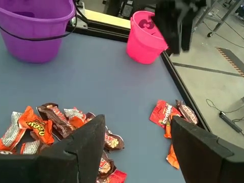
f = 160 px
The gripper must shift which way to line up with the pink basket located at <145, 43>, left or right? I'm going with right.
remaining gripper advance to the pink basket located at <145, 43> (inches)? About 15.9 inches.
